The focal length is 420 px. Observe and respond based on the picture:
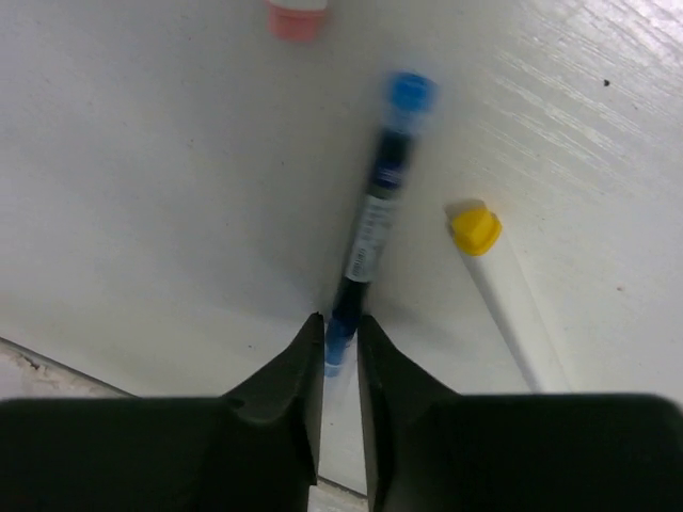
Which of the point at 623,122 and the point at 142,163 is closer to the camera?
the point at 623,122

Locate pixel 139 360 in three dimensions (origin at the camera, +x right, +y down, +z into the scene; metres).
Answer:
(-0.099, 0.047, 0.197)

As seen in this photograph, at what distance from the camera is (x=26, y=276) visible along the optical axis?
0.562 ft

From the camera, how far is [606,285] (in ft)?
0.39

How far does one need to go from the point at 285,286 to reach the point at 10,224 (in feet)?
0.34

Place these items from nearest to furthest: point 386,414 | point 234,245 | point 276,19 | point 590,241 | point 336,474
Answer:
point 386,414 < point 276,19 < point 590,241 < point 234,245 < point 336,474

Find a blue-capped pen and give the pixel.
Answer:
[379, 204]

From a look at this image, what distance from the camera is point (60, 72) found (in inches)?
4.25

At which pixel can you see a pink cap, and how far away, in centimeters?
(297,16), 8.7 centimeters

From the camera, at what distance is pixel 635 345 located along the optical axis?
0.13 metres

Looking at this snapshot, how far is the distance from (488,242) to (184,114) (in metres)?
0.09

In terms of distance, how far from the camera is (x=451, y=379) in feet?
0.52

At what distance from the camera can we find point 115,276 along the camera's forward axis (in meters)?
0.16

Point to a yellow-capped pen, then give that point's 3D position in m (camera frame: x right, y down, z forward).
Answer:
[475,228], at (0.032, -0.008, 0.106)

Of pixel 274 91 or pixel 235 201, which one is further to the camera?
pixel 235 201

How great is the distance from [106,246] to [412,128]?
0.12 metres

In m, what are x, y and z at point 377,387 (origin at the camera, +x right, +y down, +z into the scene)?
(0.006, 0.025, 0.083)

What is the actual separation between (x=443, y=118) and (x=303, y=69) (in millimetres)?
34

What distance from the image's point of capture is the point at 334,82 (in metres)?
0.10

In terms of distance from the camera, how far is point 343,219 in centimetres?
12.1
